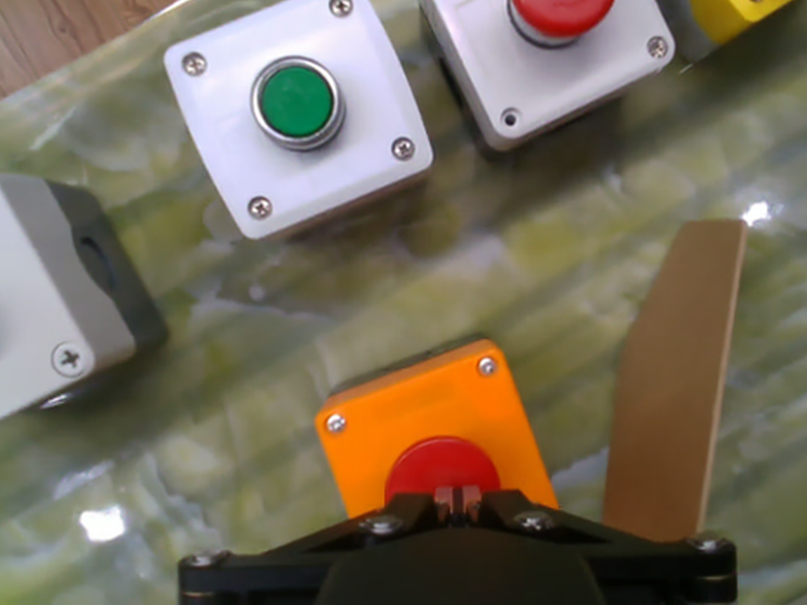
Along the viewing direction, how far away is the green cap at (296, 98)? Report lengths in meters.
Answer:
0.252
depth from camera for the red cap at (442, 463)
Report lengths in meters.
Answer:
0.262
Tell me how wide the green cap at (296, 98) is. Report lengths in meters.
Answer:
0.023
